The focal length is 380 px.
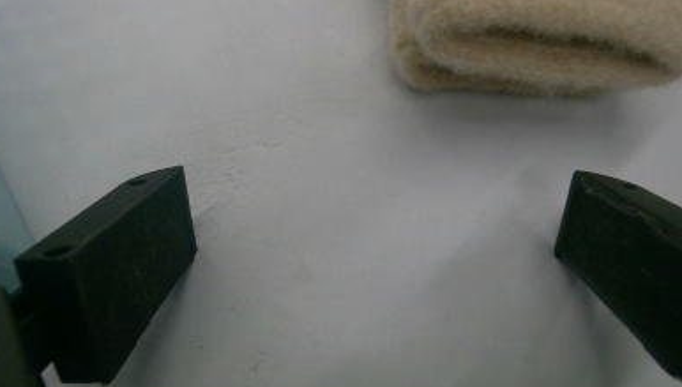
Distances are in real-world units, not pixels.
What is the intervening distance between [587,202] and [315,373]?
0.069 m

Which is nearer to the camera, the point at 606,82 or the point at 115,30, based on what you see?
the point at 606,82

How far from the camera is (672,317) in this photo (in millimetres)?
59

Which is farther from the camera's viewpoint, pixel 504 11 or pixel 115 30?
pixel 115 30

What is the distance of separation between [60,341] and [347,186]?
0.069 m

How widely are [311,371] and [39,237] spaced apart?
0.078m

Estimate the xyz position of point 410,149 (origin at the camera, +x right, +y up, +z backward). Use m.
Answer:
(0.020, 0.013, -0.112)

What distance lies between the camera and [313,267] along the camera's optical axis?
96mm

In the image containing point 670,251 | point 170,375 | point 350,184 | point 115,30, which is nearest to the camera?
point 670,251

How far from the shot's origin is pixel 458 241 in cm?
9.9

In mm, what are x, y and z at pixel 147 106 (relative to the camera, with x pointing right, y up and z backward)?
(-59, 26, -118)

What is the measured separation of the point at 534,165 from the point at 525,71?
1.06 inches

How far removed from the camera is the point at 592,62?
9.8cm

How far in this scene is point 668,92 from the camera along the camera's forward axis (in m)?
0.123

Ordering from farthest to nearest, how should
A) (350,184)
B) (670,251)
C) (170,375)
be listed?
(350,184)
(170,375)
(670,251)

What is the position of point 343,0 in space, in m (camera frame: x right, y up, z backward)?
(0.001, 0.070, -0.140)

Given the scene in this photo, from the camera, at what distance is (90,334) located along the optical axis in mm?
60

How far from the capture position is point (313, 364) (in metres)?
0.086

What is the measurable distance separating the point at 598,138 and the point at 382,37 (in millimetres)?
76

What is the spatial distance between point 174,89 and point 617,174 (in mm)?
136

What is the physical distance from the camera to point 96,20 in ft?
0.440

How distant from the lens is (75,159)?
0.110 metres

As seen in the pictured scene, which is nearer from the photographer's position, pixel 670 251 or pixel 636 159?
pixel 670 251
